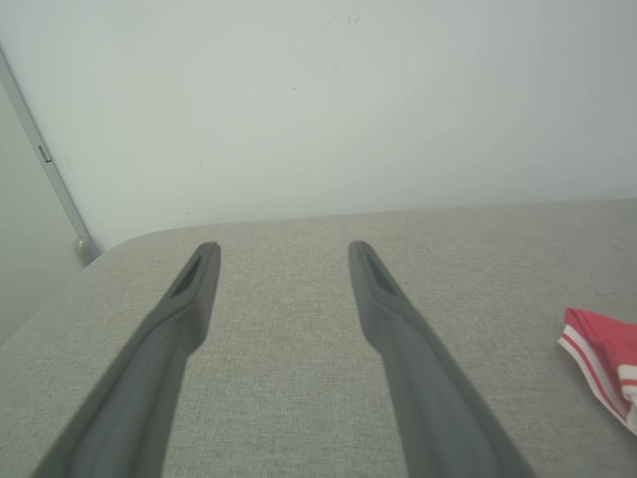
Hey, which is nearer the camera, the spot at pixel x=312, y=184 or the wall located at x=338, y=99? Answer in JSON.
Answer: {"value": "wall located at x=338, y=99"}
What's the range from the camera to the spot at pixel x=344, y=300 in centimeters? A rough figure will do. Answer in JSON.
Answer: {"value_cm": 30}
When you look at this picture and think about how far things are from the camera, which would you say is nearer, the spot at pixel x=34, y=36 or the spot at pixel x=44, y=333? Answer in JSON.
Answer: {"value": "spot at pixel x=44, y=333"}
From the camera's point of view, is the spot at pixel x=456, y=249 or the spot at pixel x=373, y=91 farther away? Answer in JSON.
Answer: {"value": "spot at pixel x=373, y=91"}
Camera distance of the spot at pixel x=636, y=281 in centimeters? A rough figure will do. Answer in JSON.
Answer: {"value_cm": 28}
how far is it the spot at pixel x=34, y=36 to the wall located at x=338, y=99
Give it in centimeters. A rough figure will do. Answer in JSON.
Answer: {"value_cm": 59}
